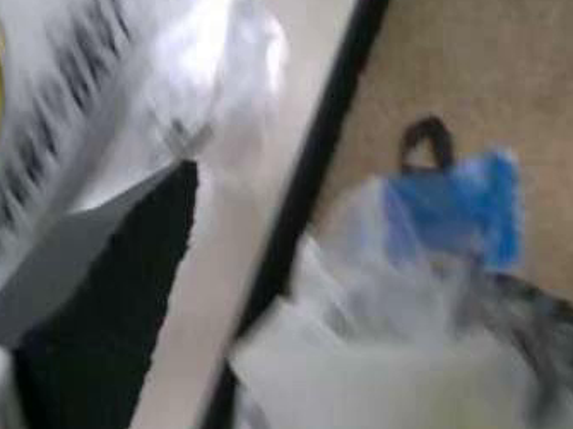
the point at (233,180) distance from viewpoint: 42.4 centimeters.
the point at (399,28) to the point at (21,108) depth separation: 31.0 centimeters.
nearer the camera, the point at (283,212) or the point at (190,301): The point at (190,301).
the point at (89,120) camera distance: 36.1 centimeters.
